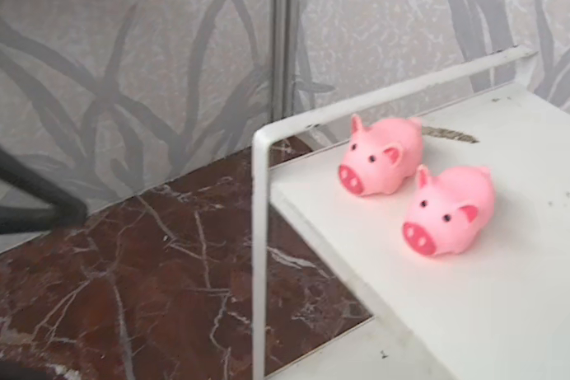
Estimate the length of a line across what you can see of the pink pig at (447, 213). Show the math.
Real span: about 3.5 cm
Opposite edges: (447, 253), (449, 169)
Span in pixels = sqrt((449 - 447)^2 + (253 - 169)^2) = 84 px
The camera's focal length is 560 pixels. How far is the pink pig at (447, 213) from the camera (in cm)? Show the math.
Depth = focal length * real span / span in pixels = 560 * 3.5 / 84 = 23.3 cm
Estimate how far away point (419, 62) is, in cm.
73.4
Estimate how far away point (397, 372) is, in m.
0.412
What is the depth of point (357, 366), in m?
0.412
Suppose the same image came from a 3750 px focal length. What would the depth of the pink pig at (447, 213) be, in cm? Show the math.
Depth = focal length * real span / span in pixels = 3750 * 3.5 / 84 = 156.2 cm
